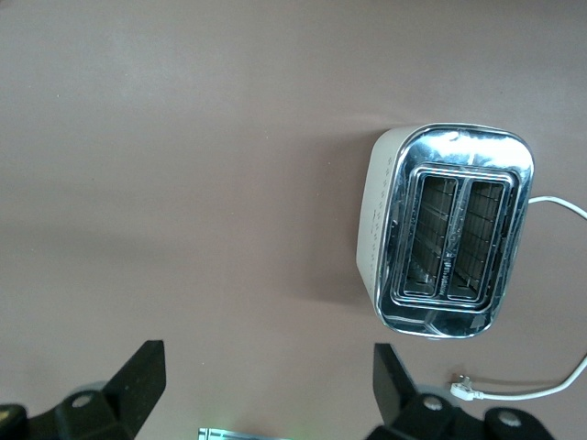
Q1. What depth would a depth sensor at the camera report for the toaster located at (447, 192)?
1. 99.5 centimeters
2. 63.9 centimeters
3. 41.1 centimeters
A1. 3

Q2. Should you shift left or right to be lined up with the toaster?
1. right
2. left
A2. 1

Q3. In the gripper's own frame, what's the up/down move from the current aim to the toaster?
1. down: 6.4 centimeters
2. up: 6.4 centimeters
A3. 2

